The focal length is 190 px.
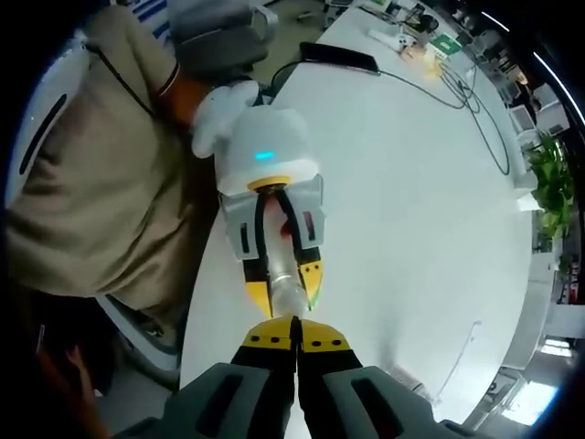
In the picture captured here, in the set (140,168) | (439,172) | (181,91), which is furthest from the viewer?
(439,172)

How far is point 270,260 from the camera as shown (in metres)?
0.220

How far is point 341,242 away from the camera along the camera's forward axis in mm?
236

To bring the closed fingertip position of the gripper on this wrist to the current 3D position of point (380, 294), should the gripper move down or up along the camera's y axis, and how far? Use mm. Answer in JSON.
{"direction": "down", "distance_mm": 39}

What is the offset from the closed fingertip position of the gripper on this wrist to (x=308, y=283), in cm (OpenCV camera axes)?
(-0.3, -0.2, 5.0)

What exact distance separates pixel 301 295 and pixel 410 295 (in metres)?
0.185

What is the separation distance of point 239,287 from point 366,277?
0.525ft

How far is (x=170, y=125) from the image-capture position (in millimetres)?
235

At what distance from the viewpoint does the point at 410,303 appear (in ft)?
0.803

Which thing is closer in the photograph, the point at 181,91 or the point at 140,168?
the point at 140,168

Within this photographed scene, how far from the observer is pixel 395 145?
26.7cm

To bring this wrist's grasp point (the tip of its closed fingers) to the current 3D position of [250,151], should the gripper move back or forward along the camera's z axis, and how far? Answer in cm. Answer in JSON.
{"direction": "back", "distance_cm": 2.9}

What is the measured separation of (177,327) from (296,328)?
0.989ft

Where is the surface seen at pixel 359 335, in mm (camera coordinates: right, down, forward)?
(82, 150, 228)

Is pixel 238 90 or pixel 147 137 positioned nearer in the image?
pixel 238 90

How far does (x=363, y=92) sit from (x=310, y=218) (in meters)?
0.269

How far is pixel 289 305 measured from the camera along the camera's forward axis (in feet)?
0.555

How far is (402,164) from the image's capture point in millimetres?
265

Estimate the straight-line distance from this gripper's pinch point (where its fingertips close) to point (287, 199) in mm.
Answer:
92

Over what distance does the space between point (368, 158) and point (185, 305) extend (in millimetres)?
357

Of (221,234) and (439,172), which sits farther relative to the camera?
(439,172)

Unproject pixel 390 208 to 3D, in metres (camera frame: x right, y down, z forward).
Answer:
(0.128, -0.025, 0.252)

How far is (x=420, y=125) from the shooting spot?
0.939ft

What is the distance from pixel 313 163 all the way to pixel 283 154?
0.066ft

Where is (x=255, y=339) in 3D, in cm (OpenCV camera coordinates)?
(-2.1, 5.3, 7.8)

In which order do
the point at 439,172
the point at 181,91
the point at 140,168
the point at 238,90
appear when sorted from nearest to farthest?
the point at 238,90
the point at 140,168
the point at 181,91
the point at 439,172

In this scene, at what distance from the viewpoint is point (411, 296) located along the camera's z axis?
0.806 feet
